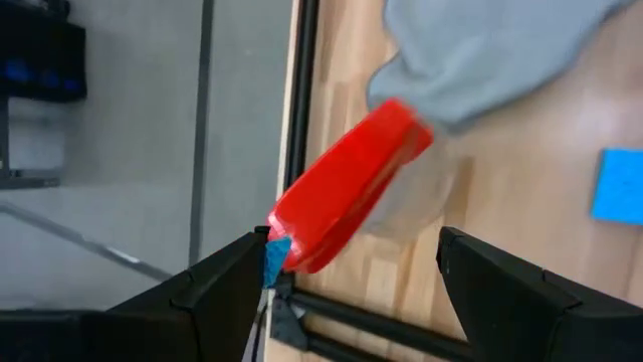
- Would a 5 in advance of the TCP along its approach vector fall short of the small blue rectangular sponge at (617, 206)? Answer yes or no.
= Yes.
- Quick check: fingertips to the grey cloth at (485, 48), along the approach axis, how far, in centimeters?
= 24.3
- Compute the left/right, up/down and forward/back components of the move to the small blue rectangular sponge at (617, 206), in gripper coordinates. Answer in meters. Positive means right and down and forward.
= +0.241, +0.057, +0.158
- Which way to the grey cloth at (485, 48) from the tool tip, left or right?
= right
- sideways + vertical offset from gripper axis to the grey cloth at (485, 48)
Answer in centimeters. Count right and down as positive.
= +14.5, -7.2
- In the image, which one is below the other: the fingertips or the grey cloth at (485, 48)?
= The fingertips.
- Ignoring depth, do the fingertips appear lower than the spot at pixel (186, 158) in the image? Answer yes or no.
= Yes.
